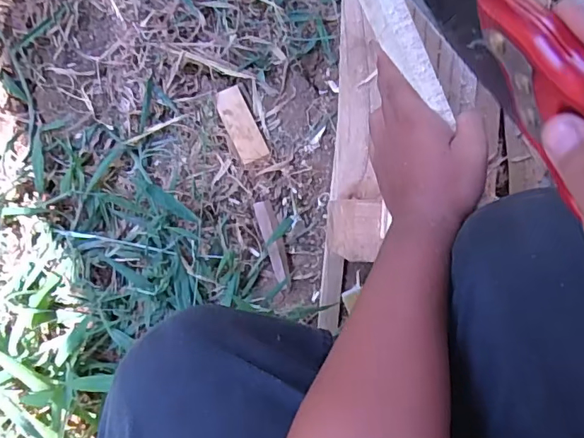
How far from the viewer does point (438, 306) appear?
0.326 m

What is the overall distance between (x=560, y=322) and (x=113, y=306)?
479mm

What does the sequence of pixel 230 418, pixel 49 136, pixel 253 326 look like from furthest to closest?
pixel 49 136, pixel 253 326, pixel 230 418

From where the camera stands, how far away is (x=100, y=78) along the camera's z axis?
56.8cm

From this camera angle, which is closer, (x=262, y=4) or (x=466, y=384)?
(x=466, y=384)

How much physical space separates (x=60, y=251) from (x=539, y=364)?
0.502 metres

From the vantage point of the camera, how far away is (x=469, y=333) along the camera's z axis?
31.9 centimetres

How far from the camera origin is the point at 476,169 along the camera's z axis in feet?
1.239

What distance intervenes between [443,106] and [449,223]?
0.099 meters

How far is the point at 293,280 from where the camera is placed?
61.7cm

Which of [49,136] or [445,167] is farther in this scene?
[49,136]

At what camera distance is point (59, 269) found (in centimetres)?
56.6

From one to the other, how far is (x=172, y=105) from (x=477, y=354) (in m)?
0.434

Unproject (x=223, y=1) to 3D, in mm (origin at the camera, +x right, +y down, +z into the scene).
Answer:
(-82, -258, 579)

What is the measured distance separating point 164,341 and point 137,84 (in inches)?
13.61

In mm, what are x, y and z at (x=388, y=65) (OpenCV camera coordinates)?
(85, -136, 431)

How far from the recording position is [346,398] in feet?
0.868

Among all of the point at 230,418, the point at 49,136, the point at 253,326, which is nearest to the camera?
the point at 230,418

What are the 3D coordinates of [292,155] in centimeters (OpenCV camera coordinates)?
(0.0, -8.0, 61.3)

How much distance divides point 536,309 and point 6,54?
0.591 meters

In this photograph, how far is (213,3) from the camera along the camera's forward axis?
0.579 metres

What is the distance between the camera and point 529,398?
28.7 cm
